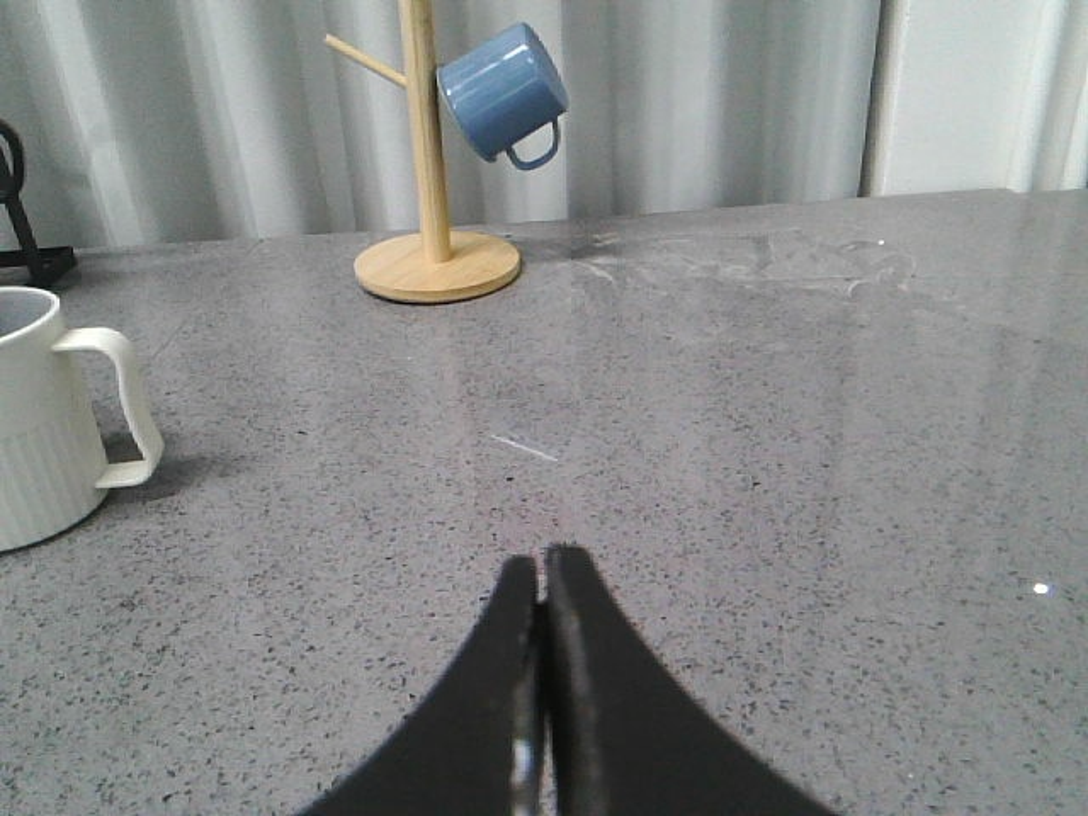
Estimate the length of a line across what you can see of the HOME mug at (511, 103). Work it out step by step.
Physical size ≈ 7.7 cm
Endpoints: (462, 132), (558, 77)
Size in the image = √((558 − 462)² + (132 − 77)²) = 111 px
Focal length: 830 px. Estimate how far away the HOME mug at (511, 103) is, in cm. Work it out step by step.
Distance = focal length × physical size / size in the image = 830 × 7.7 / 111 = 57.6 cm
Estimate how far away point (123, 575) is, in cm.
34.2
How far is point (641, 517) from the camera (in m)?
0.35
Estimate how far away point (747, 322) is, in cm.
53.2
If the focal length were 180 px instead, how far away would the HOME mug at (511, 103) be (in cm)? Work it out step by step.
Distance = focal length × physical size / size in the image = 180 × 7.7 / 111 = 12.5 cm
